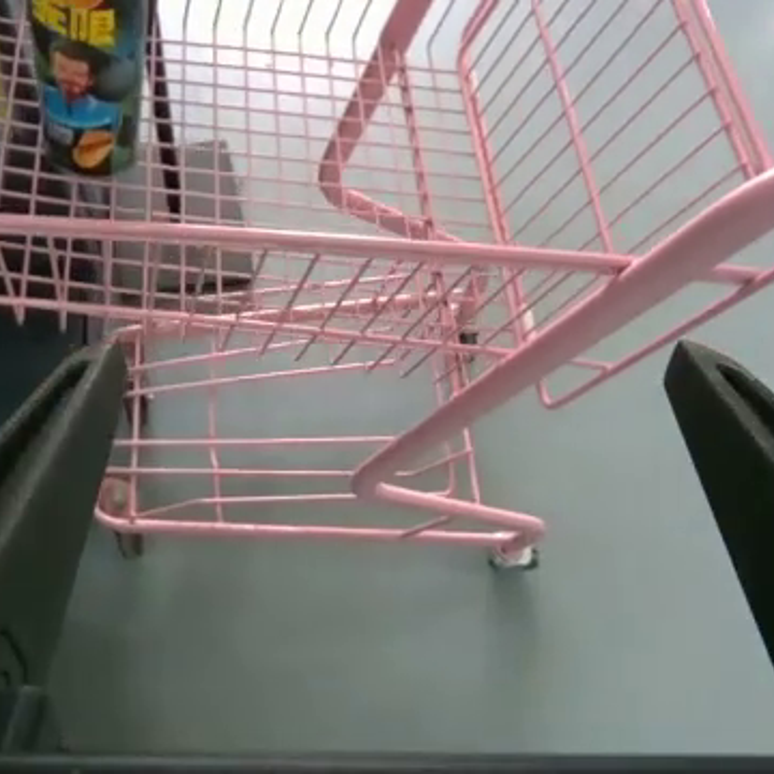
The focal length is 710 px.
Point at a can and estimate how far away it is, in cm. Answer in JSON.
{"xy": [87, 31], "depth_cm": 39.4}
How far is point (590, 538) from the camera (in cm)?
109.0
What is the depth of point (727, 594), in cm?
108.4
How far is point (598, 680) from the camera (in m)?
1.005
